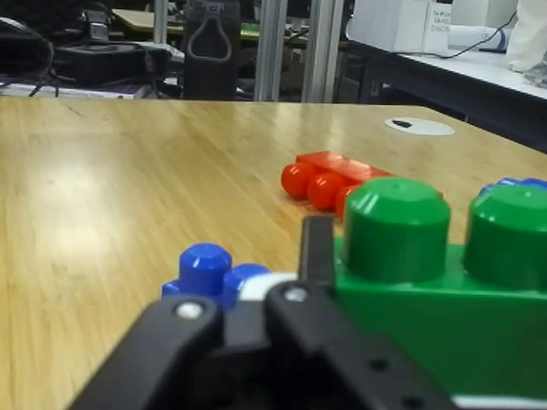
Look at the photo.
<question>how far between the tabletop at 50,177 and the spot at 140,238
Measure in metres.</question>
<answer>0.14</answer>
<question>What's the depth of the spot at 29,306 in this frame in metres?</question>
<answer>0.36</answer>
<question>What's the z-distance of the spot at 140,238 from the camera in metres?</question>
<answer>0.45</answer>
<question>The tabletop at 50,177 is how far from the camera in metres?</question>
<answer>0.55</answer>
